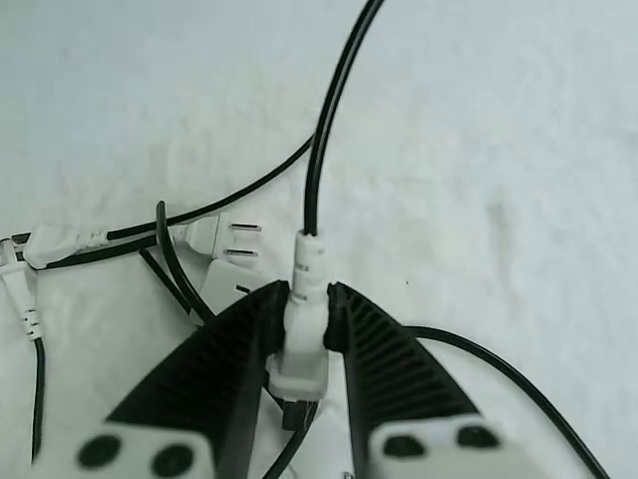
Prompt: Estimate, in the real 3D scene, the distance from the surface at column 302, row 247 to the white plug at column 300, row 340.
Response: 0.027 m

Prompt: Which is closest to the camera between the white plug at column 300, row 340 and the surface at column 462, row 235?
Response: The white plug at column 300, row 340

Prompt: The surface at column 346, row 432 is less than 0.1 m from camera, true?
Response: No

Prompt: Which one's further back, the surface at column 302, row 247 or the surface at column 527, row 74?
Response: The surface at column 527, row 74

Prompt: How far does the surface at column 594, row 244 lie from the point of view of this shot?
Response: 0.187 m

Prompt: Can you measure the surface at column 462, row 235 to the surface at column 559, row 122?
Response: 0.068 m

